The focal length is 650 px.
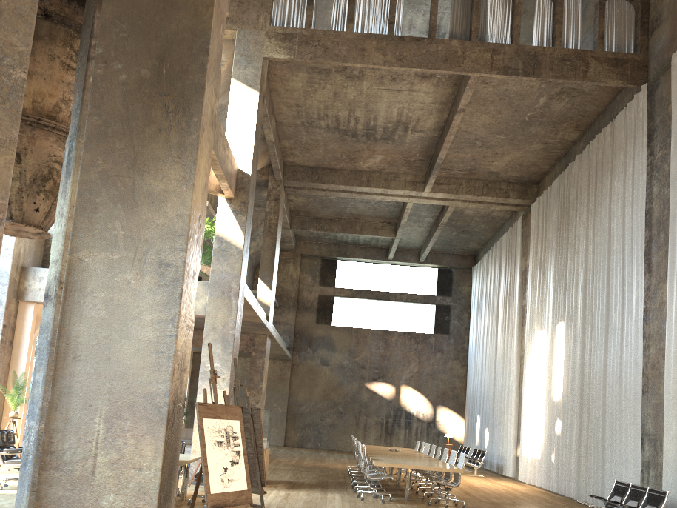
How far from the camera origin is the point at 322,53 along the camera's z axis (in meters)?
14.1

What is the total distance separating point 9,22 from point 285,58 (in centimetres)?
875

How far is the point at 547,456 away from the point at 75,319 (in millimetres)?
14210

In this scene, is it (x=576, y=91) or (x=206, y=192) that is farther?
(x=576, y=91)

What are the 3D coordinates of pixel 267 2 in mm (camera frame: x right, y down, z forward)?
(-1500, -5237, 14419)

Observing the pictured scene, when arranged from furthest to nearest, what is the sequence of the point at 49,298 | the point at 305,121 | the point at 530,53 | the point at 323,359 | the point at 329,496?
the point at 323,359, the point at 305,121, the point at 530,53, the point at 329,496, the point at 49,298

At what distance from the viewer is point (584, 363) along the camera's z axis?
595 inches

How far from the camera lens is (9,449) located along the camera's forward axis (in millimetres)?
9415

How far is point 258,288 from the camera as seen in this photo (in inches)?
801

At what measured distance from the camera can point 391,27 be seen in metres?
14.3

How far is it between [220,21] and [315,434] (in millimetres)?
23839

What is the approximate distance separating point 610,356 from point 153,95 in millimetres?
11119

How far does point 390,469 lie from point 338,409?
1283 cm

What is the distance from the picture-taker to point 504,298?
23285 mm

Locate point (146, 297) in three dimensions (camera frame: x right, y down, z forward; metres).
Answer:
(-1.76, 0.40, 5.91)

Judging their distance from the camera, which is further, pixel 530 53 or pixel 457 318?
pixel 457 318

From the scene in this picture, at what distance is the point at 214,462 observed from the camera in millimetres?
5613

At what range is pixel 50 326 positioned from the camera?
6.93 metres

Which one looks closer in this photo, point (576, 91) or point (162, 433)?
point (162, 433)

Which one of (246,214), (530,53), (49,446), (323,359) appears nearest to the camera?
(49,446)

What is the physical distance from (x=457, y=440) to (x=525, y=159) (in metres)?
14.1

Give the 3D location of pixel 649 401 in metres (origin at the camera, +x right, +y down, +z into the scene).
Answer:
(5.86, 2.77, 12.05)

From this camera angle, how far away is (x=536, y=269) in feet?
64.8
